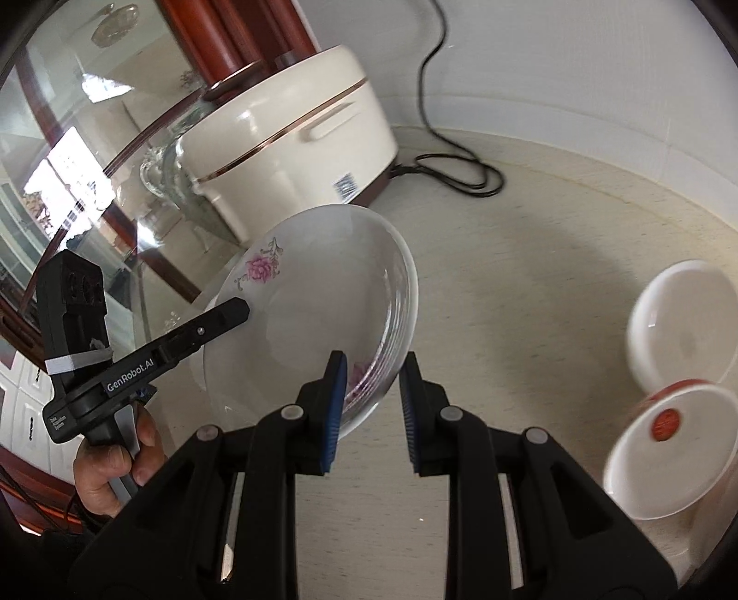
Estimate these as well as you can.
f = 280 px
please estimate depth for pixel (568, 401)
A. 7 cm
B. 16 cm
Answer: B. 16 cm
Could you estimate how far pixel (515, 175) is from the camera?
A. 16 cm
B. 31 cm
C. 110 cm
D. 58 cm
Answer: B. 31 cm
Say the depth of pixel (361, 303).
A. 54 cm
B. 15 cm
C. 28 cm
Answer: B. 15 cm
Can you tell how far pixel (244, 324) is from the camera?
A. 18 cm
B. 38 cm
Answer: A. 18 cm
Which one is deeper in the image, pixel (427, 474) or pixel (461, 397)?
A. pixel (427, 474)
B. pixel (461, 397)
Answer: B. pixel (461, 397)
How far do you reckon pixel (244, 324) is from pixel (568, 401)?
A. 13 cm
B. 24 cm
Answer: B. 24 cm
